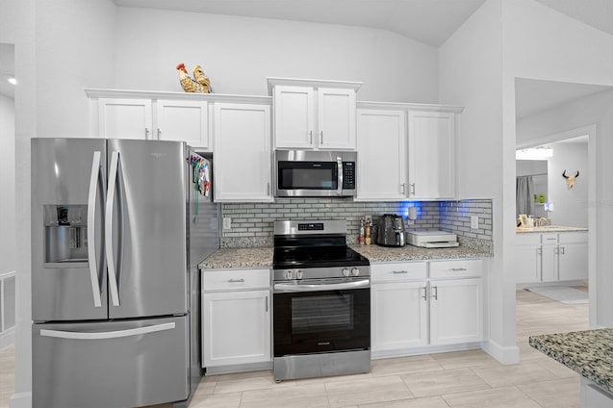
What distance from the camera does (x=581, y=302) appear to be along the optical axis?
12.8ft

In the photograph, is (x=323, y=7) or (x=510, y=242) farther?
(x=323, y=7)

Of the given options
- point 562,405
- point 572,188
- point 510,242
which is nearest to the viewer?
point 562,405

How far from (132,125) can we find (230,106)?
85 cm

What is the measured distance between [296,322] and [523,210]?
508cm

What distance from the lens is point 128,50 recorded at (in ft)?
9.61

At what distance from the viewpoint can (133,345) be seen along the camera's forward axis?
1.88m

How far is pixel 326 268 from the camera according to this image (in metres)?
2.28

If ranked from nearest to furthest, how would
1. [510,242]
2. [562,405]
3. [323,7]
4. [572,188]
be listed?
[562,405] < [510,242] < [323,7] < [572,188]

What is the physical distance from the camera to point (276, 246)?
2.91 metres

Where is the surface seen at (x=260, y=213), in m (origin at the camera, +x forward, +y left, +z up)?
(3.03, 0.48, -0.09)

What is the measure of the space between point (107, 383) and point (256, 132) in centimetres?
213

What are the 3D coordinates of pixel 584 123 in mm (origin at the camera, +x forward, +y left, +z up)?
(3065, -2906, 841)

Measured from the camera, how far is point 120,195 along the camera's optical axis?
185cm

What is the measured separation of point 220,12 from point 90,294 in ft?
9.31

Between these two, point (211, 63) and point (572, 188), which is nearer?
point (211, 63)

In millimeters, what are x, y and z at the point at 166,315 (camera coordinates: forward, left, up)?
(1956, 935, -739)

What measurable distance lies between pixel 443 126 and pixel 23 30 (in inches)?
135

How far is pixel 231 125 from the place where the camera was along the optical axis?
104 inches

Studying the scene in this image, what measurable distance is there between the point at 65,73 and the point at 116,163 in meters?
1.06

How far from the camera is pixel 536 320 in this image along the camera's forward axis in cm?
332

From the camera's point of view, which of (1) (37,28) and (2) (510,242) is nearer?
(1) (37,28)

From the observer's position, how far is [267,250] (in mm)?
2809
